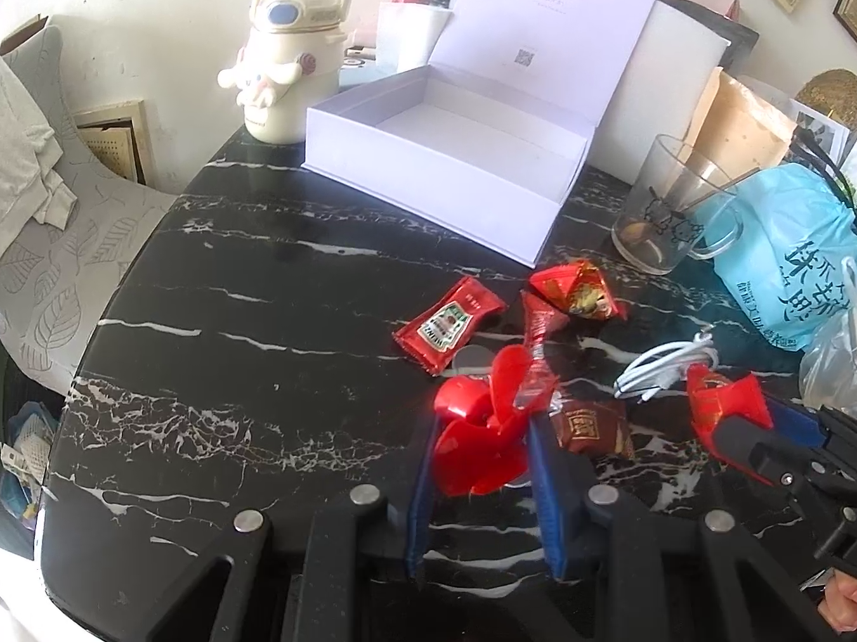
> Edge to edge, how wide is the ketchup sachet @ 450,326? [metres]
approximately 0.030 m
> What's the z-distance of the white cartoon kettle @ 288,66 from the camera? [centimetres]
approximately 23.5 cm
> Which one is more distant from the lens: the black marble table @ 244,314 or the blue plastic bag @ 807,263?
the blue plastic bag
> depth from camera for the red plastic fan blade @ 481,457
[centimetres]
approximately 10.4 cm
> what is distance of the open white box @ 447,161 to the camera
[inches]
approximately 10.2 in
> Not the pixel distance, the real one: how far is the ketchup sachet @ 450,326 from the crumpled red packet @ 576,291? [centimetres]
approximately 8.9 cm
